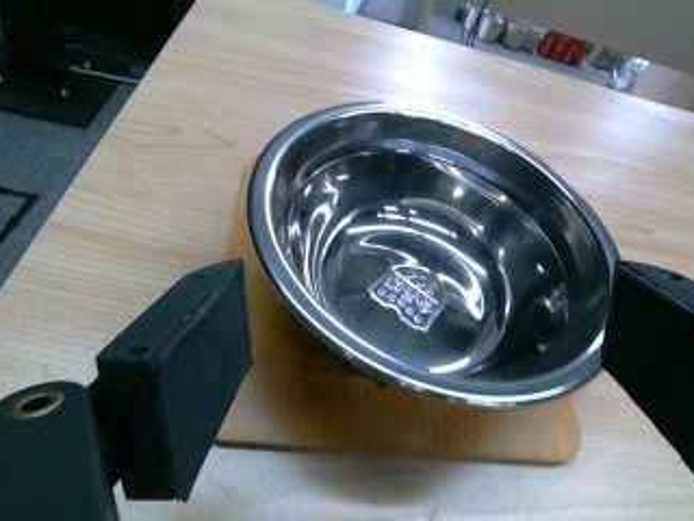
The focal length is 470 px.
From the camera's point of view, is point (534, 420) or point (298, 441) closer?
point (298, 441)

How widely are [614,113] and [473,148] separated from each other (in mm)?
244

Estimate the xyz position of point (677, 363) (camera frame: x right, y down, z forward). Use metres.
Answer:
(0.056, 0.017, 0.074)

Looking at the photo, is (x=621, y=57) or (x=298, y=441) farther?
(x=621, y=57)

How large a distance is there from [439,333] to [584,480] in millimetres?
74

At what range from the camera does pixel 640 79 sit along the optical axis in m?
1.849

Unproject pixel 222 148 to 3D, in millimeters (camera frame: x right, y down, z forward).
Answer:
(-61, -55, 238)

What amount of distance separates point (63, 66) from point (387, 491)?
1475mm

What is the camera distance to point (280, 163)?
0.535 ft

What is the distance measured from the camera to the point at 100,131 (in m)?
1.191

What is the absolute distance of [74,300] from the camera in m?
0.171

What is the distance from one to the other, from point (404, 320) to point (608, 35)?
5.514ft

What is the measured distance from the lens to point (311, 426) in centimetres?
15.4

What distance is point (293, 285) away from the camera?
0.130 metres

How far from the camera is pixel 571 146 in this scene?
318 millimetres

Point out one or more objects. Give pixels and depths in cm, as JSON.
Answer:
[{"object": "bowl", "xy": [437, 250], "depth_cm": 20.8}, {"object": "mat", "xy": [404, 417], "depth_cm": 16.2}]

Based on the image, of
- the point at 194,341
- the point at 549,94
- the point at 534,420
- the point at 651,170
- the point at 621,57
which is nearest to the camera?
the point at 194,341

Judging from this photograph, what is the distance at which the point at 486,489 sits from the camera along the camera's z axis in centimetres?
15.4
